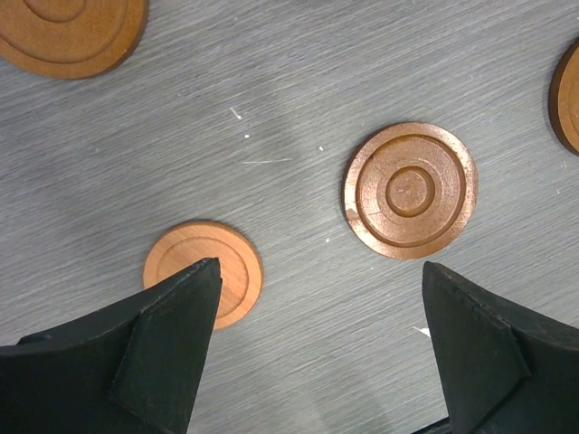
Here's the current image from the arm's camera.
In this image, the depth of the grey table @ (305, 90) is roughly 28.6 centimeters.
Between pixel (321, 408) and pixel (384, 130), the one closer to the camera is pixel (384, 130).
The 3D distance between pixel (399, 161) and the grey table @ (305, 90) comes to 8.8 centimeters.
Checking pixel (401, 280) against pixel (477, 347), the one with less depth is pixel (477, 347).
